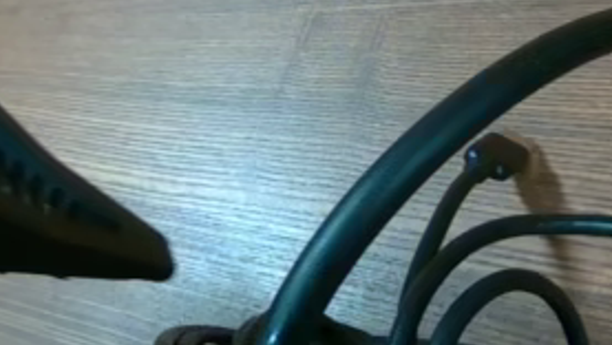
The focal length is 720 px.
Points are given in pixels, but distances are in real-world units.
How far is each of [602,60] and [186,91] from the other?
6.97 inches

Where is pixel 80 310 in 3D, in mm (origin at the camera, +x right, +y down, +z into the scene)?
(-98, 60, 304)

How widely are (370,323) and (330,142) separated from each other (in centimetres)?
7.6

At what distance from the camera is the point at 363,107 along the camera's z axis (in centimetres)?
28.7

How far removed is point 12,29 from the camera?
1.394 ft

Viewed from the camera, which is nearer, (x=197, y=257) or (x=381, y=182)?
(x=381, y=182)

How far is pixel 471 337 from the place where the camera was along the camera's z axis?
23.0 centimetres

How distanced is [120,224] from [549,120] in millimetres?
159

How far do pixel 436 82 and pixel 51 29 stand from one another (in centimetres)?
23.9

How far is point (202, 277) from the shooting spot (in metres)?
0.284

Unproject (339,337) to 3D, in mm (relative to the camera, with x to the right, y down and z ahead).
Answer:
(9, 48, 211)

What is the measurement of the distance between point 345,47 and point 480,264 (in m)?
0.113

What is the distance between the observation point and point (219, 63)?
33.3cm

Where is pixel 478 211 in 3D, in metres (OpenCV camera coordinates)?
(0.058, 0.013, 0.248)

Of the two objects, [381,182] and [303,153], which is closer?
[381,182]

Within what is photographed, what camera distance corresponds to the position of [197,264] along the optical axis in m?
0.288

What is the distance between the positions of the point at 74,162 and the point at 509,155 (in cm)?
21.0

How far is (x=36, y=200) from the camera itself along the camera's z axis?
15.2cm

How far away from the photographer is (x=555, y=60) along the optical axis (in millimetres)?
93

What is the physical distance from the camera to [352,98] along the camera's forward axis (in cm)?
29.1
